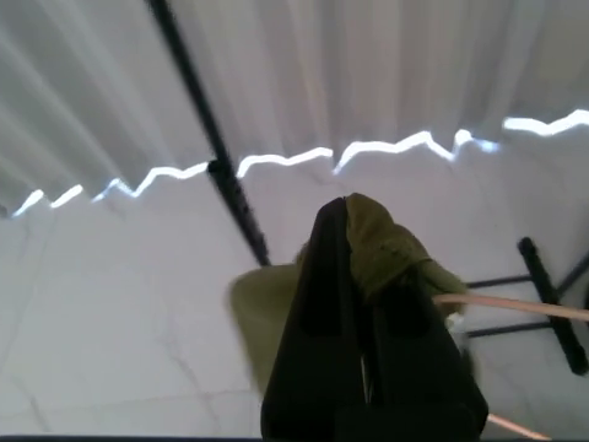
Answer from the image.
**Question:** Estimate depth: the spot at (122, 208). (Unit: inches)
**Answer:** Around 60.8 in

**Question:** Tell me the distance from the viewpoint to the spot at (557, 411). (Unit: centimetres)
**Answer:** Around 93.9 cm

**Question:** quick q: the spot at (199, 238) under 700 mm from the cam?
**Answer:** No

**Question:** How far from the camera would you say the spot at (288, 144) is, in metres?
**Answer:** Around 1.481 m

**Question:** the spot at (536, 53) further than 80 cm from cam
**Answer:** Yes

